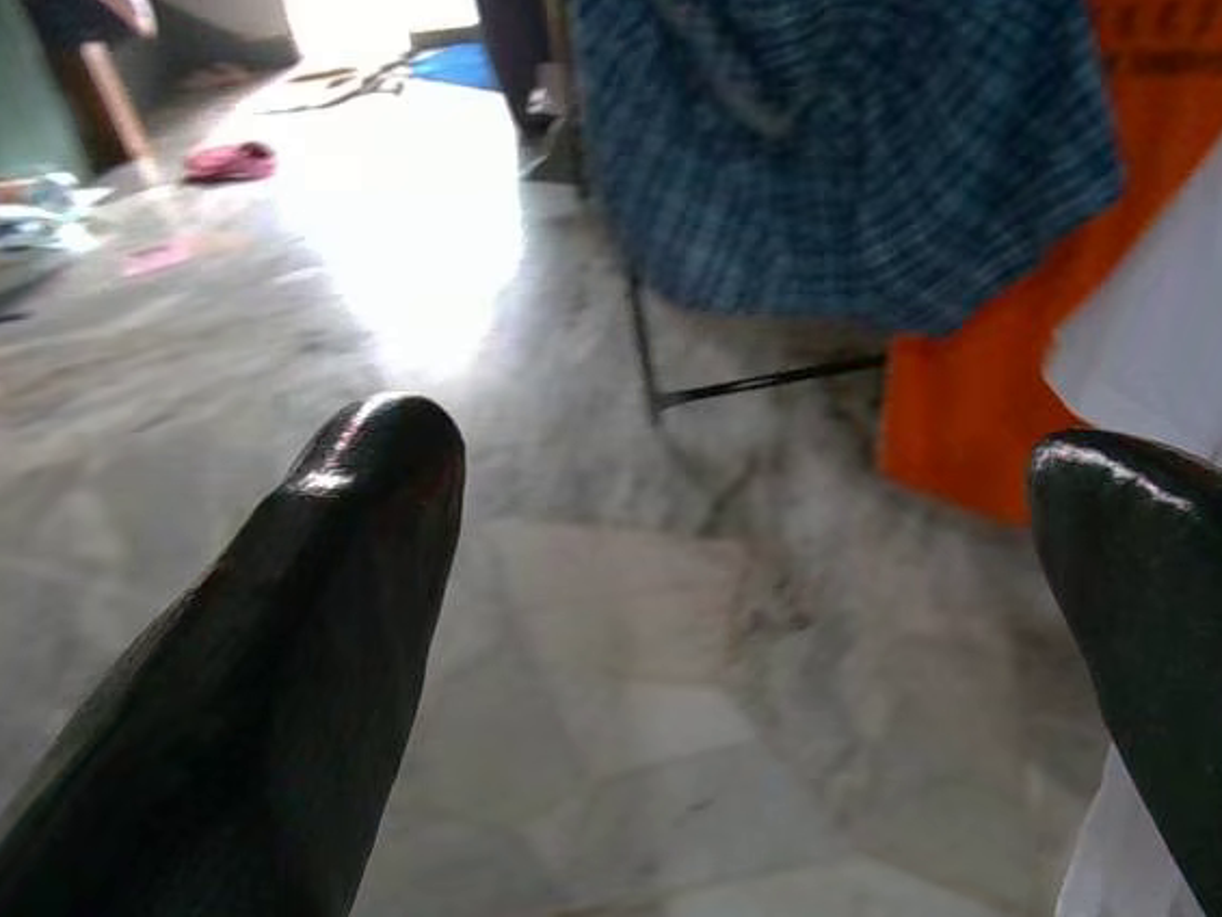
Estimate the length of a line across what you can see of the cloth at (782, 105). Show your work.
Actual span ≈ 39.1 cm
Edge pixels: (587, 105), (1104, 105)
Span in the image = 1104 − 587 = 517 px
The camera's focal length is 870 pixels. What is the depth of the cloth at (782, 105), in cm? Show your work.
Depth = focal length × actual span / span in the image = 870 × 39.1 / 517 = 65.8 cm
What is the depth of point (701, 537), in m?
1.039
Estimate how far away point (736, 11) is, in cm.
65.6
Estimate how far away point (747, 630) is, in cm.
93.3
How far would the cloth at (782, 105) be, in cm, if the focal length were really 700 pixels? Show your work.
Depth = focal length × actual span / span in the image = 700 × 39.1 / 517 = 52.9 cm
